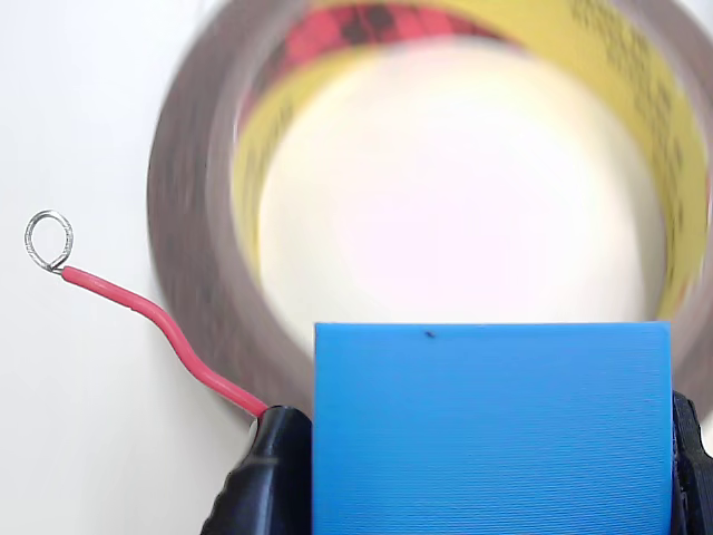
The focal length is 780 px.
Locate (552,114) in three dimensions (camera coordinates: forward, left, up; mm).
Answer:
(268, -63, 57)

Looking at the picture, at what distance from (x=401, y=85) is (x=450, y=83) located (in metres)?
0.018

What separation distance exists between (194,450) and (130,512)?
1.25 inches

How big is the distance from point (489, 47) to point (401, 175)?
0.062 m

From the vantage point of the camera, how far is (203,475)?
23.7cm

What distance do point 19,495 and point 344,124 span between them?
0.574ft

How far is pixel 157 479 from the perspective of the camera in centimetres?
23.6

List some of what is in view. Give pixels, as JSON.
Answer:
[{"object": "small metal ring", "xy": [51, 243]}, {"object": "blue cube", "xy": [492, 428]}]

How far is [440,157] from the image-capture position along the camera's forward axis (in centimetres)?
26.3

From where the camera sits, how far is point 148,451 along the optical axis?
23.9 cm

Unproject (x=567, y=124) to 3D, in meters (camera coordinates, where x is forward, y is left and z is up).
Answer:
(0.267, -0.069, 0.053)

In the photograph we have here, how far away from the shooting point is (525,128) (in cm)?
26.7

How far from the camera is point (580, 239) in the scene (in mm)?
253

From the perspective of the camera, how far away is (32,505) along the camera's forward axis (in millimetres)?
226

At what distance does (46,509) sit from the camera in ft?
0.742
